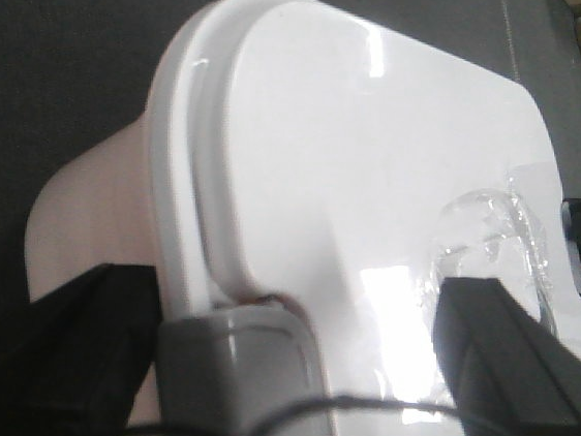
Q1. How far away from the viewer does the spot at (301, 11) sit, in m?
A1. About 0.139 m

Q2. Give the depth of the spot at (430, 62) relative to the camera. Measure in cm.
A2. About 19.9 cm

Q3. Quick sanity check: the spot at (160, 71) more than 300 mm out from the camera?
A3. No

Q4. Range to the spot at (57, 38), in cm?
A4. About 24.4 cm

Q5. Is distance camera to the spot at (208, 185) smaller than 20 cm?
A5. Yes

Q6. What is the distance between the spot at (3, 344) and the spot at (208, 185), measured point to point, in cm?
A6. About 4.8 cm

